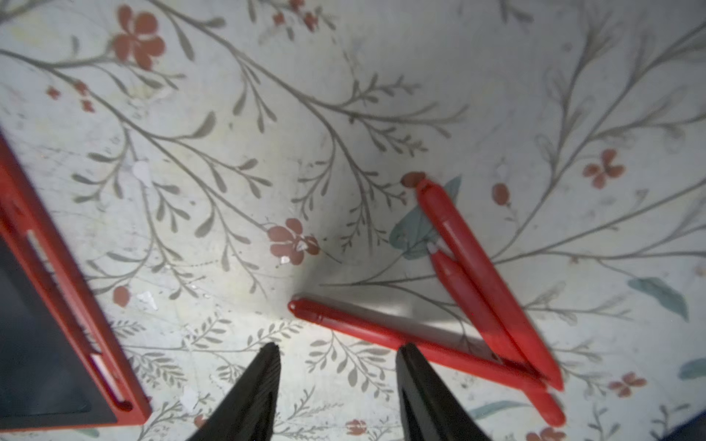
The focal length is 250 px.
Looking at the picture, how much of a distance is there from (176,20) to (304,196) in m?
0.060

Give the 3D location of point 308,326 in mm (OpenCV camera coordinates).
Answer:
(-15, 45, 108)

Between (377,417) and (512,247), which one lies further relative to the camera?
(377,417)

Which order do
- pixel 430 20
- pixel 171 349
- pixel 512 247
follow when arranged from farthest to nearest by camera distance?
pixel 171 349
pixel 512 247
pixel 430 20

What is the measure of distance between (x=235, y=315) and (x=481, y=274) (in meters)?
0.102

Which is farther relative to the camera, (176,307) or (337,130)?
(176,307)

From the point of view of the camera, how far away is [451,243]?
0.295ft

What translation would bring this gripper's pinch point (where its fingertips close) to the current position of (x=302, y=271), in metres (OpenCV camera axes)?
(-0.017, -0.030, 0.004)

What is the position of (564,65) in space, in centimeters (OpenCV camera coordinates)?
(6.5, -4.1, 7.3)

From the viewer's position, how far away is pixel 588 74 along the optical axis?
7.3 centimetres

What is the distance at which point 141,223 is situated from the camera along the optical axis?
9.4 cm

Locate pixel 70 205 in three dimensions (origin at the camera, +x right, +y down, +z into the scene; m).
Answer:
(-0.101, -0.004, 0.092)

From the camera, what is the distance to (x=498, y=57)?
72 millimetres

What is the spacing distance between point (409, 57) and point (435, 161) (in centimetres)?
3.1

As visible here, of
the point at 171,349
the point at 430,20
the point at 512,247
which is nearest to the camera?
the point at 430,20

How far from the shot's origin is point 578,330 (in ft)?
0.343

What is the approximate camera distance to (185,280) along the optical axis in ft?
0.335

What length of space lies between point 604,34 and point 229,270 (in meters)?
0.141

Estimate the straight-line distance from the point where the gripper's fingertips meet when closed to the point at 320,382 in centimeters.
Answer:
3.6

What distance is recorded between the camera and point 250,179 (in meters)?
0.087

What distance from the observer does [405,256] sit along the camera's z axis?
9.5cm

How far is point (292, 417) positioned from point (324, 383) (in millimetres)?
30

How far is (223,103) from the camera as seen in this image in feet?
0.258

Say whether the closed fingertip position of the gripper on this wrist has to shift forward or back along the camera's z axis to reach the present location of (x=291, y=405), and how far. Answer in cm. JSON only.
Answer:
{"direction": "forward", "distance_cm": 3.1}

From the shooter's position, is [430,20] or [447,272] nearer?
[430,20]

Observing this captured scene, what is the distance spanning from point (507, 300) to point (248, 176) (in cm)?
10.7

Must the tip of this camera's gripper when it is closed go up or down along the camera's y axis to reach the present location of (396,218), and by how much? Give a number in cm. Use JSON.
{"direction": "up", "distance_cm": 5.0}
